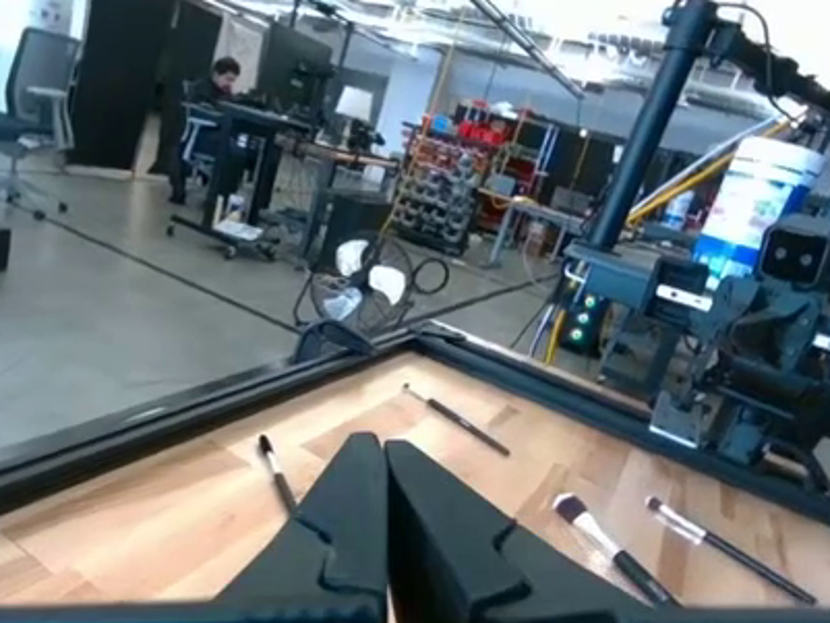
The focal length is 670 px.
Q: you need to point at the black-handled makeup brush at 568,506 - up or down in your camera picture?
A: down
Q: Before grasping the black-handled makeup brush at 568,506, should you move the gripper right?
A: yes
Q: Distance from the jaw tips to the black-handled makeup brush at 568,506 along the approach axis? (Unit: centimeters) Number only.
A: 25.2
